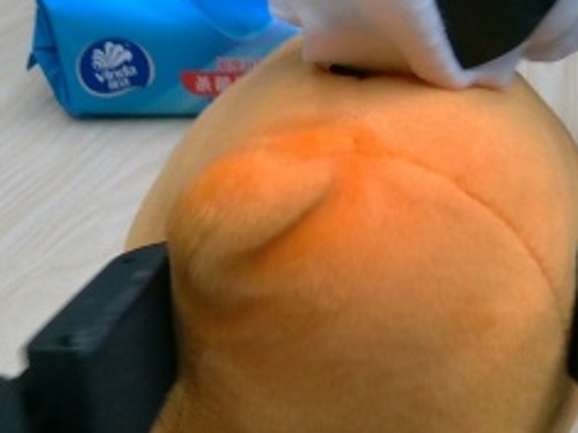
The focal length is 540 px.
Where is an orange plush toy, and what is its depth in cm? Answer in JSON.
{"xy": [370, 313], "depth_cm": 7.0}
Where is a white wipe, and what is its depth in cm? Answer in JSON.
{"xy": [357, 6], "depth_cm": 7.6}
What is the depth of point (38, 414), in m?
0.062
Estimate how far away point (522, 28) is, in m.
0.083
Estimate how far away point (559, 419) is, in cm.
8.8
